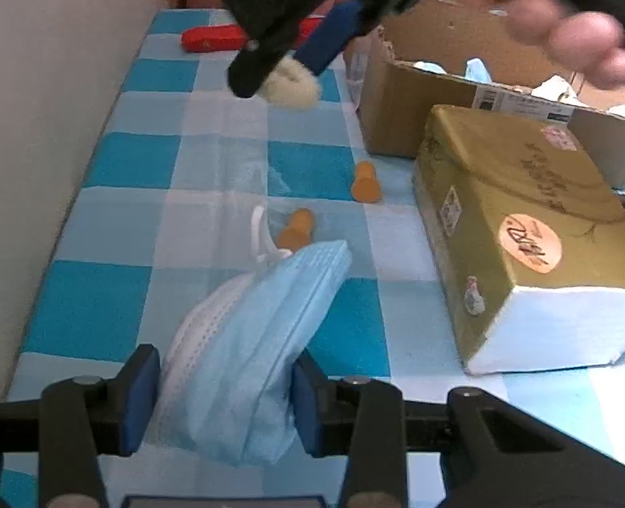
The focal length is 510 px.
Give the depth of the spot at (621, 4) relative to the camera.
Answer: around 4.8 inches
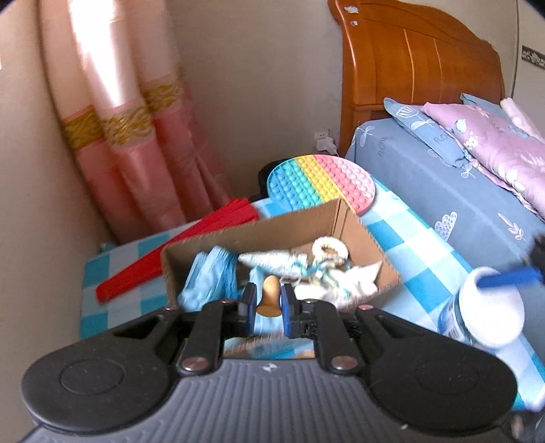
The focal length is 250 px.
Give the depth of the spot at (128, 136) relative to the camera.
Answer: around 12.9 inches
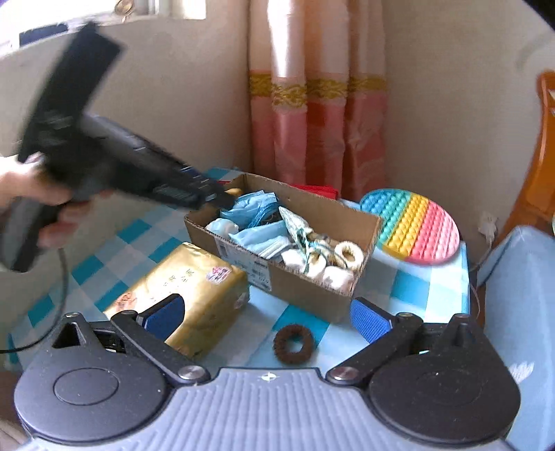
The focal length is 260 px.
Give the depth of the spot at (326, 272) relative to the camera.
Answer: around 11.3 inches
